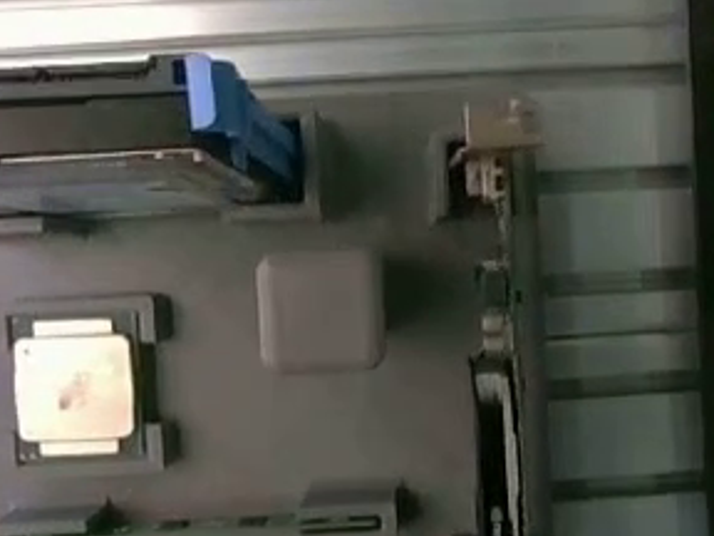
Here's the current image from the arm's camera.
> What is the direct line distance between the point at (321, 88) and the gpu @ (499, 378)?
14.6 centimetres
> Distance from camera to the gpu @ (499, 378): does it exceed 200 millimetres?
yes
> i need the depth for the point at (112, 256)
37.7 centimetres
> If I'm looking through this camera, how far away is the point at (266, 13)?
38.2 centimetres
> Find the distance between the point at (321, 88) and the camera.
38.2 centimetres
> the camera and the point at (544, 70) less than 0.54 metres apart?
yes
